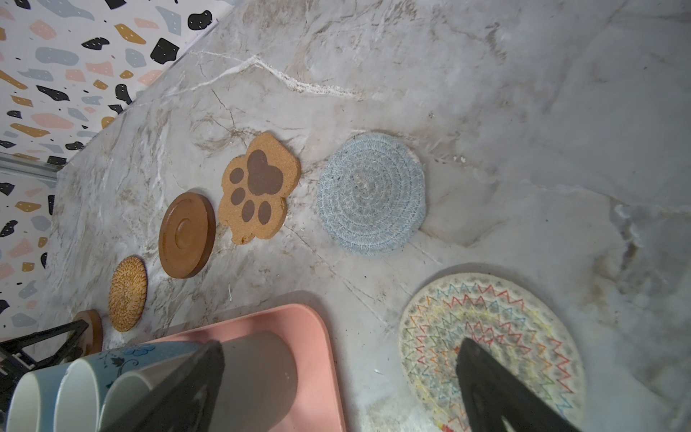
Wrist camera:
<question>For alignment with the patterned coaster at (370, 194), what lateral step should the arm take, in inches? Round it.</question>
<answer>right by 1</answer>
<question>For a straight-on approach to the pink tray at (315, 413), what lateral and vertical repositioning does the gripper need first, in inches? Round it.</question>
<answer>left by 1, down by 6</answer>
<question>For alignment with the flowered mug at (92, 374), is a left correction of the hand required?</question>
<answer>Yes</answer>
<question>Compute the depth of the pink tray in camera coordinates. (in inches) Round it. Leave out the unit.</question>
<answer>8</answer>
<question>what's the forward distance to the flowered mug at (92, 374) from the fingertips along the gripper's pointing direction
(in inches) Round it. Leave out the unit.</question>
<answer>2</answer>
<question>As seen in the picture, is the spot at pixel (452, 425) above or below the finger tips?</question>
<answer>Below</answer>
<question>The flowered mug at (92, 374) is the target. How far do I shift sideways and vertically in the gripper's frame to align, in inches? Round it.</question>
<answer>left by 8, down by 4</answer>
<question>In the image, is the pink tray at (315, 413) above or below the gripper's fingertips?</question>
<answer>Below</answer>
